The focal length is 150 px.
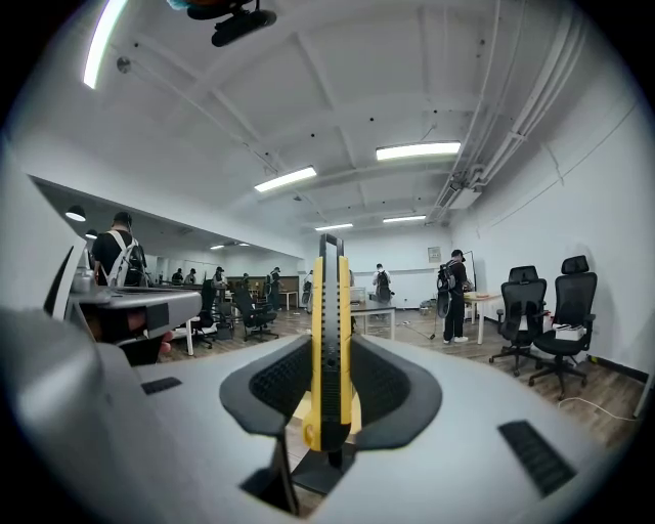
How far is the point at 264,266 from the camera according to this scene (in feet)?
18.102

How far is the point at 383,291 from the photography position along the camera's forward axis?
161.04 inches

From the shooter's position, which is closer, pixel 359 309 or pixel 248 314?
pixel 359 309

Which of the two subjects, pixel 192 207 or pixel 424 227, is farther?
pixel 424 227

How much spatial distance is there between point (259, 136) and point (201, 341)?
3.635 m

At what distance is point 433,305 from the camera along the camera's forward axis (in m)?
4.453

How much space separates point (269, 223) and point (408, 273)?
4.839 m

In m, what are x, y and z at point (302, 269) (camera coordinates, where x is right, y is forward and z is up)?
(-1.045, 5.537, -0.323)

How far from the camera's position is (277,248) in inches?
185.51

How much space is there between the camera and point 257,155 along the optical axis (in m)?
1.820

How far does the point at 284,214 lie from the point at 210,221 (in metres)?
2.547

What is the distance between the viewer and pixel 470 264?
306.3 centimetres

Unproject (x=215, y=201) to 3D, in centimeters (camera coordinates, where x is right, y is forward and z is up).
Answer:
(-247.0, 274.1, 127.3)

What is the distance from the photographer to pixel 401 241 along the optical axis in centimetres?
514.9

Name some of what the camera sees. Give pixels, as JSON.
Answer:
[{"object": "knife", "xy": [329, 337]}]

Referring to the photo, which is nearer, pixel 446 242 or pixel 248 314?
pixel 248 314

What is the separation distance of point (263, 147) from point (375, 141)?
2.039 meters

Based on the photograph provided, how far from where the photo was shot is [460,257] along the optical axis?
6.694 feet
